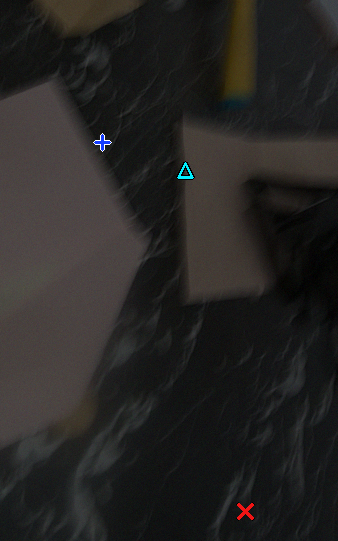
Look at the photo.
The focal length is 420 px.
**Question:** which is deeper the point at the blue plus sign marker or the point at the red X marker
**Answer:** The point at the red X marker.

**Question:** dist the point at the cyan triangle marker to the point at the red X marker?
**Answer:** About 0.257 meters.

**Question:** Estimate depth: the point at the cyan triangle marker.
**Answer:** About 0.326 meters.

